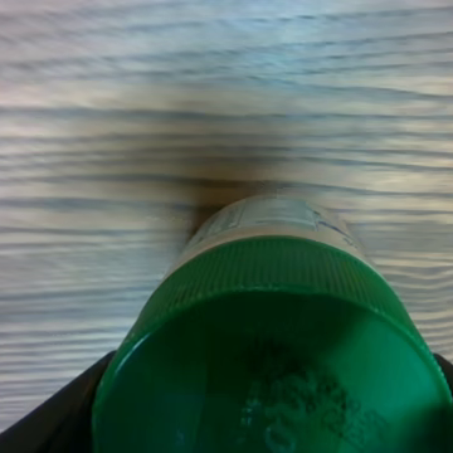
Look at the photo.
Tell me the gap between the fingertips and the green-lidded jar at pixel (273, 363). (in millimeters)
About 31 mm
